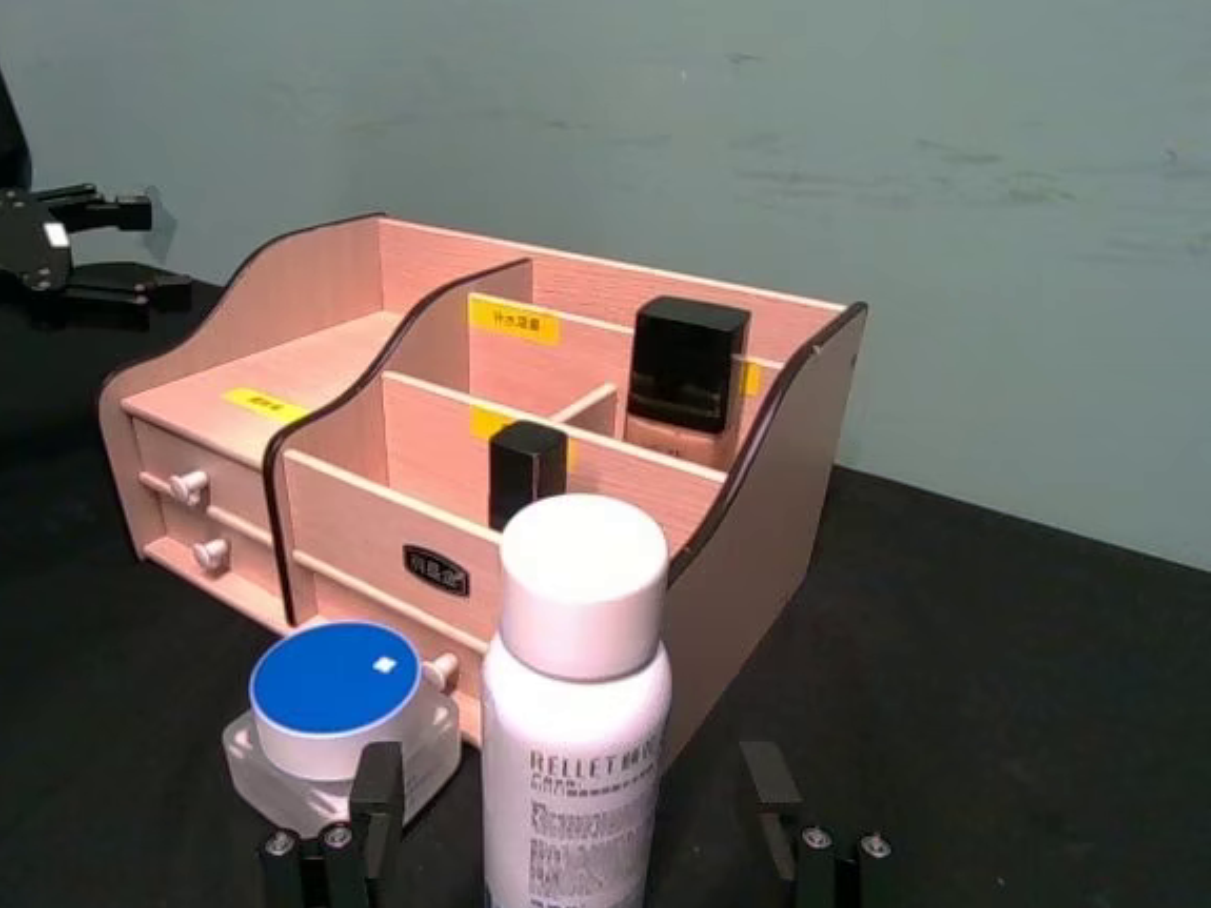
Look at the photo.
- the cap located at x=582, y=557 how wide
Tell me briefly.
- roughly 1.3 in
- How much distance separates the camera from the cap located at x=582, y=557? Answer in a sentence.
- Its depth is about 6.7 in.
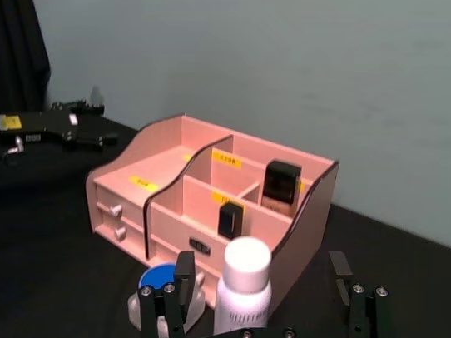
- How much distance separates the camera from the bottle located at x=243, y=290? Answer in a sentence.
- Its depth is about 9.3 in.
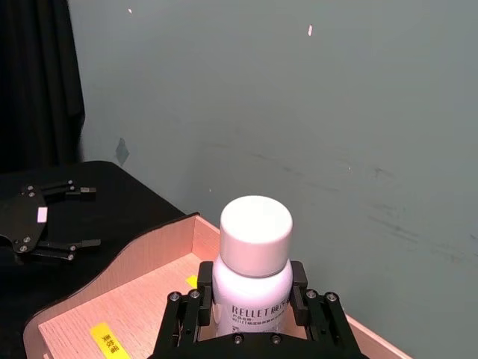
- How much distance separates the camera from the bottle located at x=251, y=267? Answer in a sentence.
- Its depth is about 5.0 in.
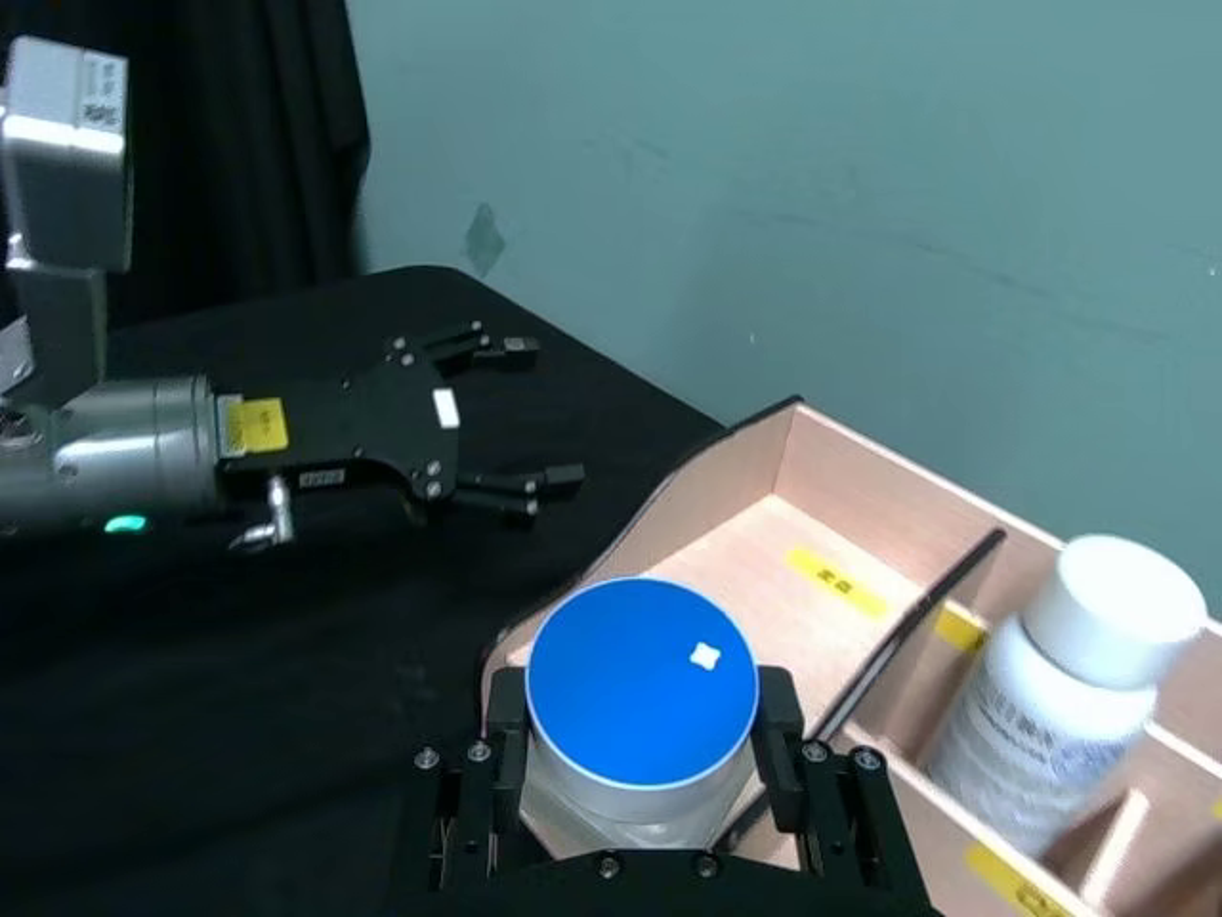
- How much distance separates the camera from the cap located at x=1114, y=616? Answer in a sentence.
- Its depth is about 7.4 in.
